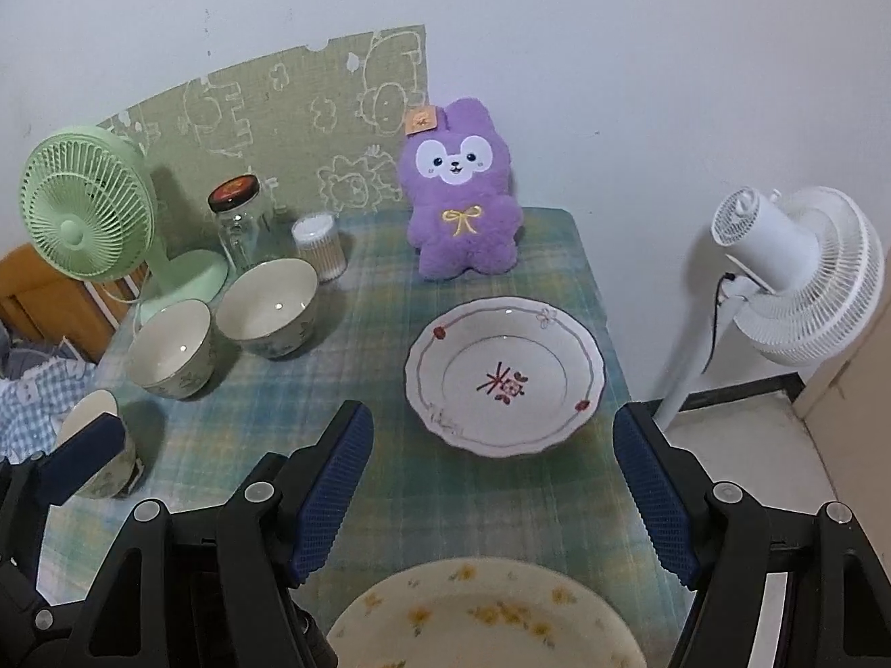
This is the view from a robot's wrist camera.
Q: how wide is the purple plush toy, more than 2in? Write 1 for yes and 0 for no.
A: 1
Q: At what distance from the camera does the purple plush toy appear?
A: 18.1in.
Q: Find the depth of the white fan near (x=804, y=296).
A: 18.3in.
